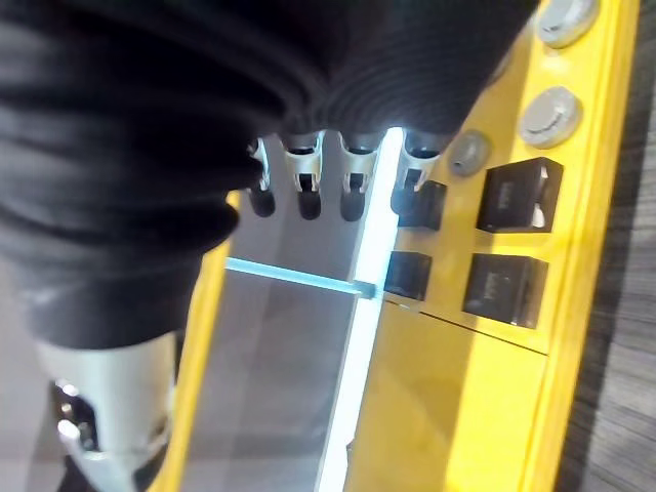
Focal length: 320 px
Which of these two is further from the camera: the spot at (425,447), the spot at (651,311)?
Probably the spot at (425,447).
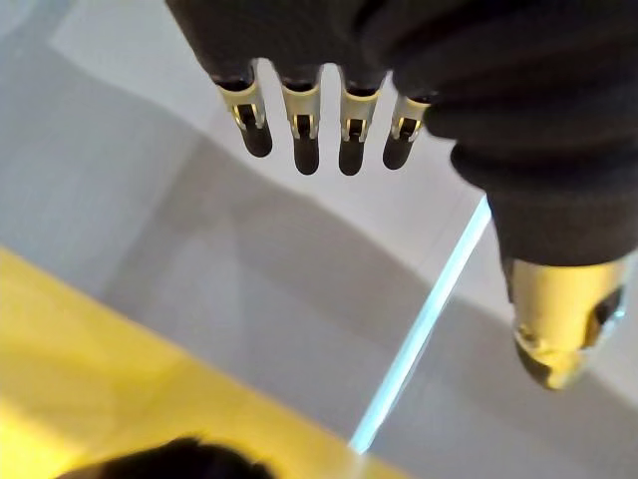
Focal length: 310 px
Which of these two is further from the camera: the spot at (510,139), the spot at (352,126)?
Probably the spot at (352,126).
